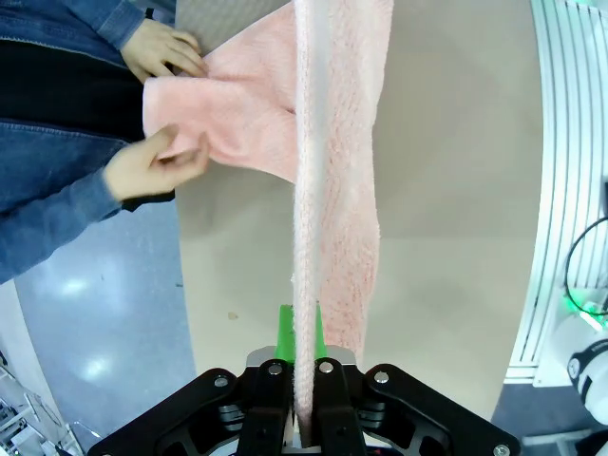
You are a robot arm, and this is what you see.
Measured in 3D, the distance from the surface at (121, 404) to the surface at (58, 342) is 30.7 inches.
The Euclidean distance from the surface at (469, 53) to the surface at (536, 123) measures 5.5 inches.
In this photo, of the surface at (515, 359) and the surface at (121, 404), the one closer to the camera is the surface at (515, 359).
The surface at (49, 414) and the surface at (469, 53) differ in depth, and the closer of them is the surface at (469, 53).
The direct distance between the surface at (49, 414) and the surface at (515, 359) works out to 167.2 inches.
